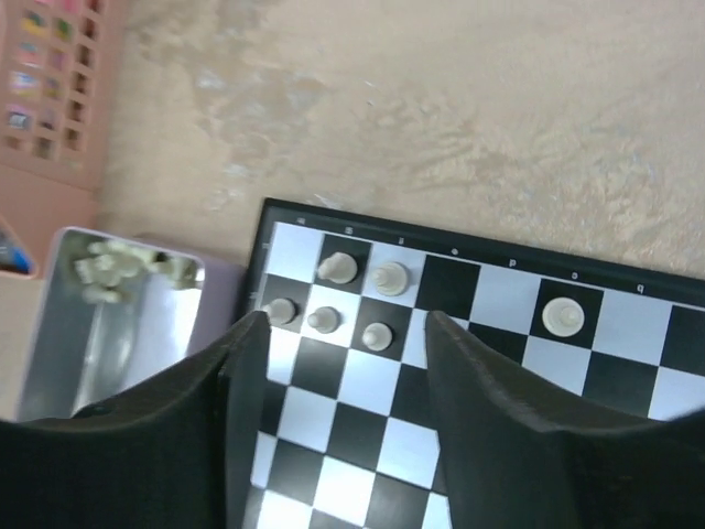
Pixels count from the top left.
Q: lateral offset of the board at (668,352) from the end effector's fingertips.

right by 0.159 m

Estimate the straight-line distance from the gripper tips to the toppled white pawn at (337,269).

0.120 m

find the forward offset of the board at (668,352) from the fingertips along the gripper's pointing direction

0.035 m

